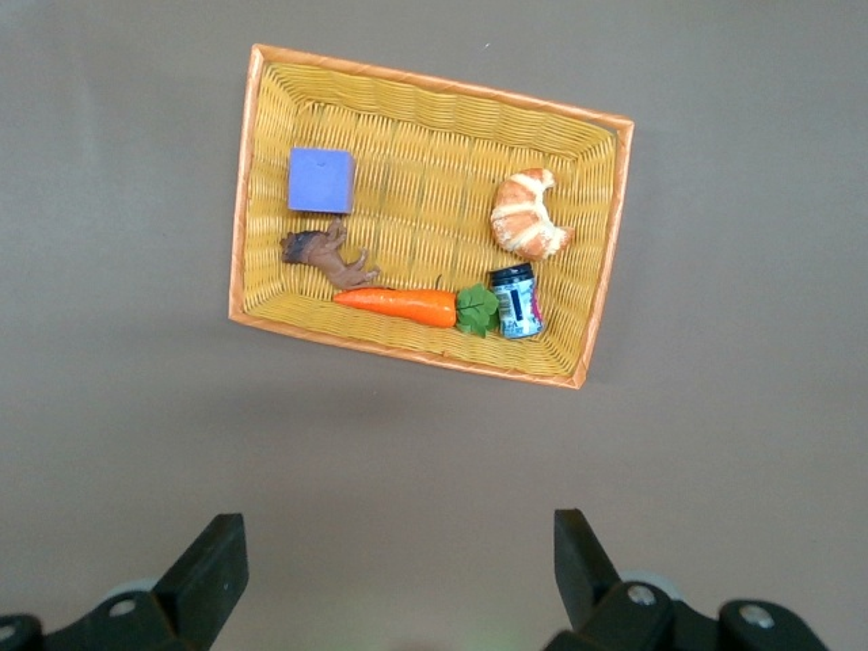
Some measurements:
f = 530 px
<question>Starting from the current fingertip position, how should the arm move in the gripper frame to reach the carrot (centimeters)?</question>
<answer>3.1 centimetres left, 3.6 centimetres up and 43.7 centimetres forward, gripper frame.</answer>
